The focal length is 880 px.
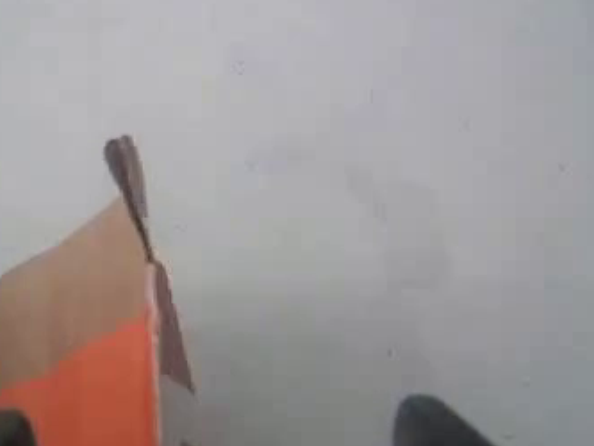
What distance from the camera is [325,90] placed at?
0.399 metres

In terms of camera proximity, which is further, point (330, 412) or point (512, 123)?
point (512, 123)

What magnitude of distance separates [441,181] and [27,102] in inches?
7.07

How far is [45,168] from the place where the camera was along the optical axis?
1.134ft

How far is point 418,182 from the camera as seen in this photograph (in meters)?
0.386

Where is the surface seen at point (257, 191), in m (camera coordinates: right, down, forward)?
(-0.016, -0.013, 0.365)

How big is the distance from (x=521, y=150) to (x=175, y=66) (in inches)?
6.25

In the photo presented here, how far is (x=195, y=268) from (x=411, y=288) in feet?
0.287

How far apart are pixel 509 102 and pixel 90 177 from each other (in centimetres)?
19.8

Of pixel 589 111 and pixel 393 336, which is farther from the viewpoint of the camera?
pixel 589 111

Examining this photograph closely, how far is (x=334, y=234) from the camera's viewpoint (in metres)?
0.364

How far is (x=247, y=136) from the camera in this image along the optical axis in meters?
0.377

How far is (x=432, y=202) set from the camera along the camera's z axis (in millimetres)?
384

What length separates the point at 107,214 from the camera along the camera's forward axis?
0.185m

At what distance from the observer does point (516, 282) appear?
0.373 metres

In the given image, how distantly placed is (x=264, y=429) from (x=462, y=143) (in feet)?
0.535

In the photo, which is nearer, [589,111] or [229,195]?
[229,195]

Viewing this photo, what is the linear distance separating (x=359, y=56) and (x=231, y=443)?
0.194m

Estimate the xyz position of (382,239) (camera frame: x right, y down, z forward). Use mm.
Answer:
(35, 7, 368)

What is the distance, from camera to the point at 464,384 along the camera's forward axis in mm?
345

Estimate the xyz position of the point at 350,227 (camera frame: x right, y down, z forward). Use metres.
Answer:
(0.022, 0.002, 0.367)
